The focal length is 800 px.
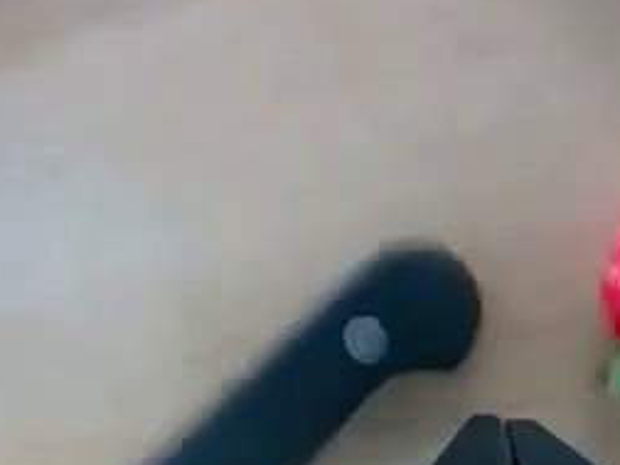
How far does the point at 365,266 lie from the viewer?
0.408ft

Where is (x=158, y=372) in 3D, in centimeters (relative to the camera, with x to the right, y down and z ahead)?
(-2.5, 2.3, 13.5)

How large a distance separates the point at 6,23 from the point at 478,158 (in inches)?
3.03

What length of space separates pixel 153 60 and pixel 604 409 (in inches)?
3.53

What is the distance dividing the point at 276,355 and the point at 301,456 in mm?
17

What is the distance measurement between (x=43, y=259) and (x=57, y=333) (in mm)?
12

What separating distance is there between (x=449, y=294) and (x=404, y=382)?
0.02 m

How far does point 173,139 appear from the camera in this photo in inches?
5.18

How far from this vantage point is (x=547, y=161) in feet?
0.39

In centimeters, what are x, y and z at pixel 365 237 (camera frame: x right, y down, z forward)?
(0.9, 0.1, 12.6)

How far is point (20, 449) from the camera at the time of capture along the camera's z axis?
0.14 m

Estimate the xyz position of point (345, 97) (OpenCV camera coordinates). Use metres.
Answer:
(0.006, -0.021, 0.126)

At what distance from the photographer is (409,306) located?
0.394ft

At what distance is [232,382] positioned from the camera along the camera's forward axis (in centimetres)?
13.2

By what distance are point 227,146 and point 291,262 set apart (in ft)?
0.07

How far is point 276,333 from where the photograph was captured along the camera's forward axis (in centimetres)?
13.0

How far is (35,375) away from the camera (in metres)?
0.14

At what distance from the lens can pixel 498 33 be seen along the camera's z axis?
121 mm
